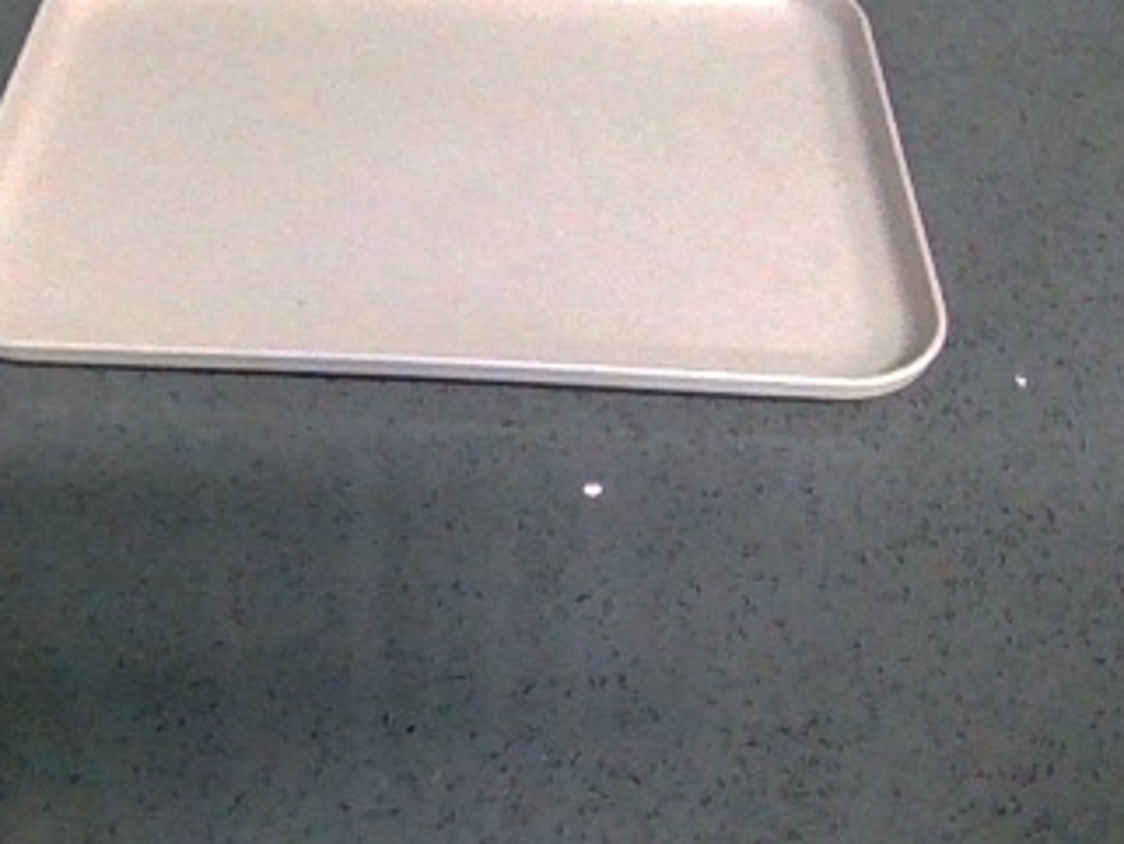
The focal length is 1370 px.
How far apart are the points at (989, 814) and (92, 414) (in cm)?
26.5
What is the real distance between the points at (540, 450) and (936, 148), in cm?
20.7
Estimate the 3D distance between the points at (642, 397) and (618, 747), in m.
0.120
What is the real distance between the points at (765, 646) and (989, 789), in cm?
6.3
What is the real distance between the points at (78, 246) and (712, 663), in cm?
25.1
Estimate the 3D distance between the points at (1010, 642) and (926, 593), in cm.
2.4
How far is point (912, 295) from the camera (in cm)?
42.4
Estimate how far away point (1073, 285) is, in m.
0.446
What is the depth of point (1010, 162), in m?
0.488
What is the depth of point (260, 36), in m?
0.534
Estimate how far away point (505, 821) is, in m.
0.322
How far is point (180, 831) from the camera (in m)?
0.320
